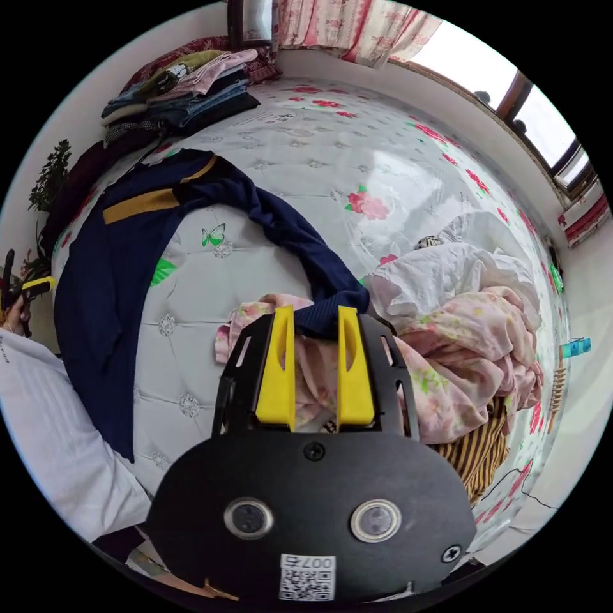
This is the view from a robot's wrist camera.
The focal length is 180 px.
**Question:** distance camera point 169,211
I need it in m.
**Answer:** Approx. 0.341 m.

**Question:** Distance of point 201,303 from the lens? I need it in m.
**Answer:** Approx. 0.297 m.

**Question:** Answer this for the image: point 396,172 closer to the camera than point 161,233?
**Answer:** No.

